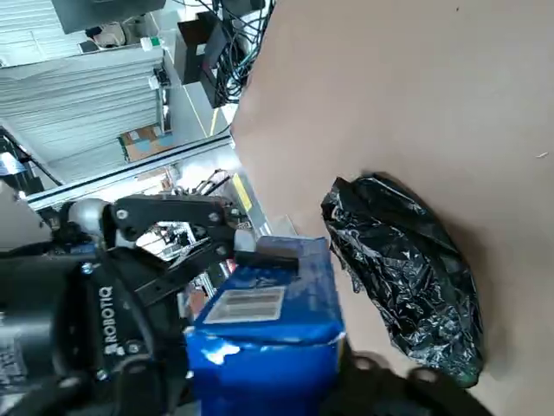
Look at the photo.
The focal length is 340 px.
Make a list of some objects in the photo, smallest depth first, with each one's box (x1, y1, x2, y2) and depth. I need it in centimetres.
- black plastic bag: [321, 174, 483, 387], 51.8 cm
- black box: [174, 12, 217, 85], 99.8 cm

